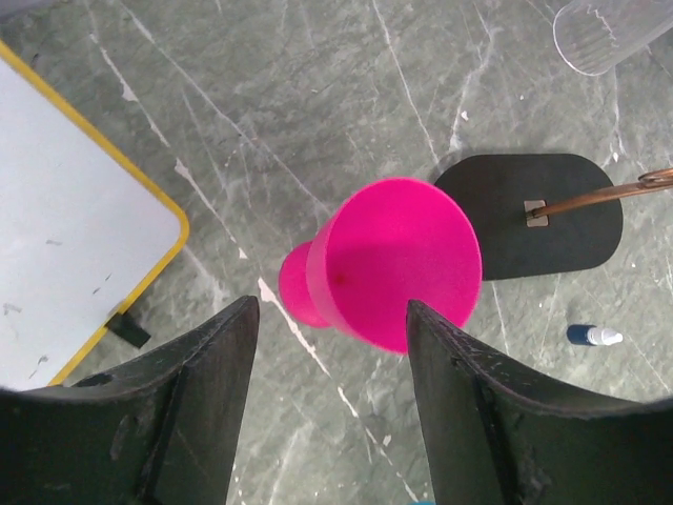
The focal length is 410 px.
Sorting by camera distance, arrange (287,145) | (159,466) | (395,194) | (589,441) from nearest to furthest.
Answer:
(589,441) → (159,466) → (395,194) → (287,145)

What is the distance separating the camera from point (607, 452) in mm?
46

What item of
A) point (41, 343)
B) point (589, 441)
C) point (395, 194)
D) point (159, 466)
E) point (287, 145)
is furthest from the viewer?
point (287, 145)

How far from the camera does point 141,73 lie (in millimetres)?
331

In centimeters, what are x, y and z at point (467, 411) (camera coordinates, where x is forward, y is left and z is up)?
(8.7, -2.8, -3.3)

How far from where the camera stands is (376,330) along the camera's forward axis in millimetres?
221

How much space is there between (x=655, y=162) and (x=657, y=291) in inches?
5.96

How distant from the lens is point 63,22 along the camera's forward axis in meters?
0.32

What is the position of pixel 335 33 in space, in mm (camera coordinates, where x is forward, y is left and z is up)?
(383, -1, 208)

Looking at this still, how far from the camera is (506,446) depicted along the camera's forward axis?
7.1 cm

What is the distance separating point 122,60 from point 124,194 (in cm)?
13.5

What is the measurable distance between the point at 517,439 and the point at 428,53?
0.42m

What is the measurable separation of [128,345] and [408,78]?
1.121 feet

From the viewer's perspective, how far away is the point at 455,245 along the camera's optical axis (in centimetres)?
21.9

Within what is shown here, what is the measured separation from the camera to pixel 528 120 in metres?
0.43

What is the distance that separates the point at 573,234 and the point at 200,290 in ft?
1.18

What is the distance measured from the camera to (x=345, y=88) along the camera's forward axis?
0.38 meters

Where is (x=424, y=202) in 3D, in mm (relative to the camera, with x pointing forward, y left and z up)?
(215, -46, 27)

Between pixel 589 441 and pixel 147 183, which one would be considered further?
pixel 147 183

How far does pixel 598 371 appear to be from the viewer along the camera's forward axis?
1.373ft

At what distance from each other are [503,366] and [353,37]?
37.6 centimetres

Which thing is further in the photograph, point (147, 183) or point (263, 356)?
point (263, 356)
